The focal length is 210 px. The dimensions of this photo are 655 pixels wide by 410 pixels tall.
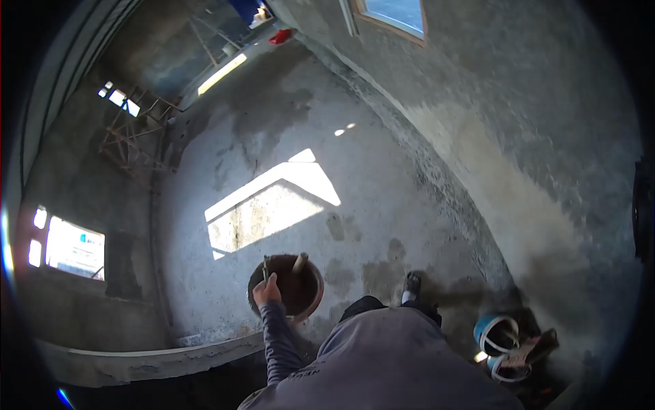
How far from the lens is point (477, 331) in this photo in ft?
3.260

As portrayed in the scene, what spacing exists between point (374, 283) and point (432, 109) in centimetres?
130.2

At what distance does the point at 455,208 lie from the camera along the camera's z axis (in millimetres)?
1385

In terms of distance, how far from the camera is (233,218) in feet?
6.924

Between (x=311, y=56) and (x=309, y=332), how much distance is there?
10.426 feet

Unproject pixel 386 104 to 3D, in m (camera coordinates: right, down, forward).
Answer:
(0.567, -1.002, 1.788)

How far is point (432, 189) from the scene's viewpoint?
1.507 metres

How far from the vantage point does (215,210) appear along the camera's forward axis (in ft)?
7.247

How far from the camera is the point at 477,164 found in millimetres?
1010

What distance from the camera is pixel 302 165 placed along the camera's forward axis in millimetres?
1999

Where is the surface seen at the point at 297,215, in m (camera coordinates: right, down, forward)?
(-0.265, 0.058, 1.867)

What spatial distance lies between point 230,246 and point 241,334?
0.924m

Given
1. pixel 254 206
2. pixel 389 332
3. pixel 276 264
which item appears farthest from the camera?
pixel 254 206

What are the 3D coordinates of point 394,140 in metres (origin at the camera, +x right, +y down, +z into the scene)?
(0.589, -0.597, 1.714)

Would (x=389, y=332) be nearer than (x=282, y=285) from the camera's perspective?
Yes

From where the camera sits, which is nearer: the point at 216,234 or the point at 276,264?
the point at 276,264

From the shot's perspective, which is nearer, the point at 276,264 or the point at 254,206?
the point at 276,264

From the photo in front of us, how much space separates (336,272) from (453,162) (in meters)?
1.221

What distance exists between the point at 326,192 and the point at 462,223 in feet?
3.750

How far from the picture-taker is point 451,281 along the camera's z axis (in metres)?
1.257

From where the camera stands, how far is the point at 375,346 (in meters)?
0.301

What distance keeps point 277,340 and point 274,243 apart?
1453 mm

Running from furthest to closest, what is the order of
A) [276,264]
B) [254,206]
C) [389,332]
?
1. [254,206]
2. [276,264]
3. [389,332]
